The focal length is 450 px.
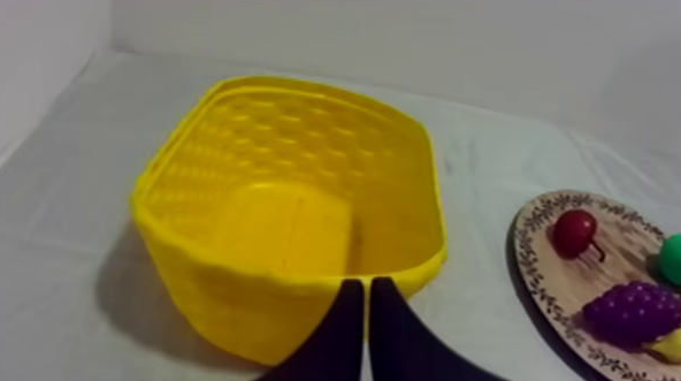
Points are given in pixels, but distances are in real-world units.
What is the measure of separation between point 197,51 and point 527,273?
1.889 ft

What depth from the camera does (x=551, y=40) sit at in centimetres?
65.3

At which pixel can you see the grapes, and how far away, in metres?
[633, 312], 0.330 metres

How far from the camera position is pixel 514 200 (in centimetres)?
52.2

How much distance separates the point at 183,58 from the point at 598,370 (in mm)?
698

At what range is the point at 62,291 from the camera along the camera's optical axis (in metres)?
0.30

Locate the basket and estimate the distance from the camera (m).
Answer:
(290, 213), 0.426 m

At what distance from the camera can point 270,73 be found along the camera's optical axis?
669 mm

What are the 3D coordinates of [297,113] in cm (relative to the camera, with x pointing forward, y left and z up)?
(41.7, 4.1, 7.3)

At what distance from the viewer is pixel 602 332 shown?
348 millimetres

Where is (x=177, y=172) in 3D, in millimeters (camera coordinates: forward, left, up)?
(312, 120, 14)

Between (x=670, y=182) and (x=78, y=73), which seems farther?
(x=670, y=182)

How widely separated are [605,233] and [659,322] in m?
0.20

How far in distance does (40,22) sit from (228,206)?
0.35 metres

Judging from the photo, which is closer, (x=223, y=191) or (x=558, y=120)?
(x=223, y=191)

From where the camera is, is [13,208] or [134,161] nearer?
[13,208]

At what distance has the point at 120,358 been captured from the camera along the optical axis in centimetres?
27.1

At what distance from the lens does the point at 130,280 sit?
1.072 ft

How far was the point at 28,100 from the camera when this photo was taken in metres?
0.44
